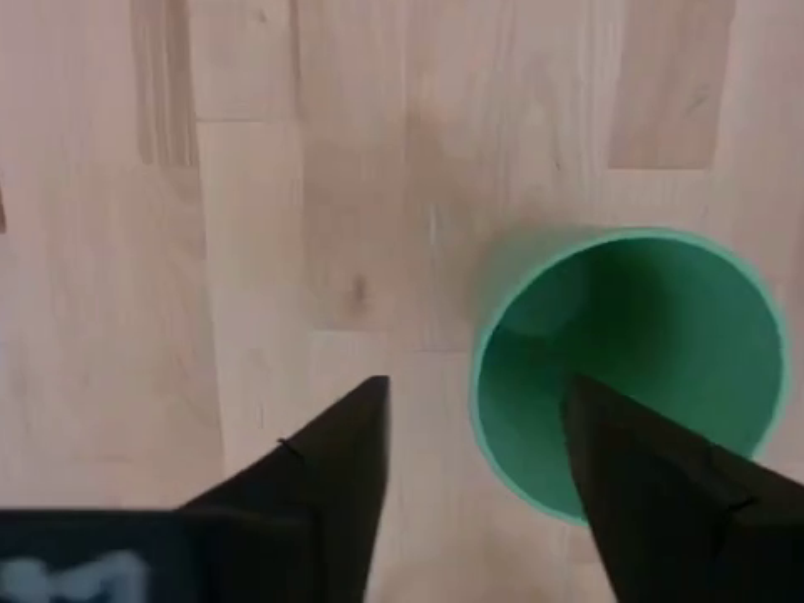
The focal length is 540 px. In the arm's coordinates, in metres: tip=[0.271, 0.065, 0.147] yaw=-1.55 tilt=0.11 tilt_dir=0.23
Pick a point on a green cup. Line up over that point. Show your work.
Green cup: at (632, 369)
Where the gripper would land: (452, 262)
Gap right in the picture: about 0.067 m
Gap up in the picture: about -0.031 m
Picture right, in the arm's axes = (cos(yaw), sin(yaw)) = (cos(-1.55), sin(-1.55)) = (0.021, -1.000)
Picture up, in the arm's axes = (-sin(yaw), cos(yaw)) = (1.000, 0.021)
Move = gap right * picture right + gap up * picture up = 0.067 * (0.021, -1.000) + (-0.031) * (1.000, 0.021) = (-0.030, -0.068) m
New position = tip + move = (0.271, 0.065) + (-0.030, -0.068) = (0.241, -0.003) m
Distance to move = sqrt((-0.030)^2 + (-0.068)^2) = 0.074 m
Lined up before moving (within 0.02 m)? 0.074 >= 0.02, so no
